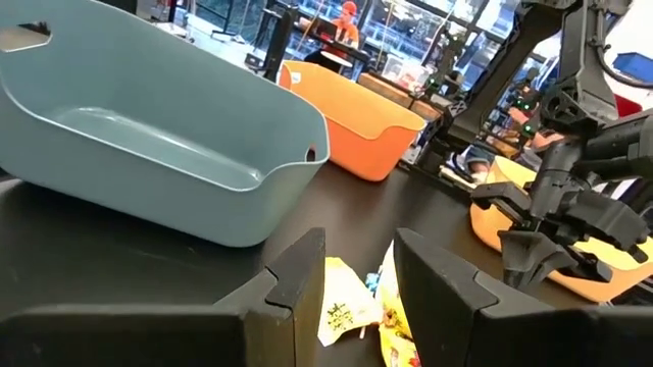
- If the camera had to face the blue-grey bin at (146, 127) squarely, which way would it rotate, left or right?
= left
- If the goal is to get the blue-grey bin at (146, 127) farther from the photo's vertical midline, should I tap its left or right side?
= right
